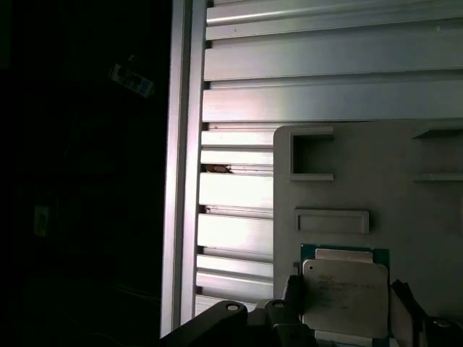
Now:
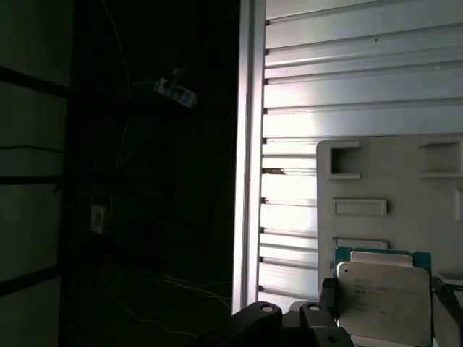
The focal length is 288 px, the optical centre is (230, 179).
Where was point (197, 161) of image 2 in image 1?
hidden
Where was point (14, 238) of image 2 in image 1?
out of view
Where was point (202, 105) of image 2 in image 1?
hidden
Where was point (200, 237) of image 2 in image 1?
hidden
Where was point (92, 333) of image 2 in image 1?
out of view
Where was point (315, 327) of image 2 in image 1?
on the gripper
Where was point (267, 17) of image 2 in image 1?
out of view
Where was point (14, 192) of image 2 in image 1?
out of view
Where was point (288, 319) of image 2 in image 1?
on the gripper
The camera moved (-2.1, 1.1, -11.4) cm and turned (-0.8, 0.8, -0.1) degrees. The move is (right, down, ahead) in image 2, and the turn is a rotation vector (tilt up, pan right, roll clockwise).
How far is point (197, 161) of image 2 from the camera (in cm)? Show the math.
Same point in image 1: hidden, so can't triangulate
Estimated depth ~ 127.9 cm
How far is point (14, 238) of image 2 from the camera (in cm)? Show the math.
Same point in image 1: out of view, so can't triangulate
Estimated depth ~ 141.2 cm
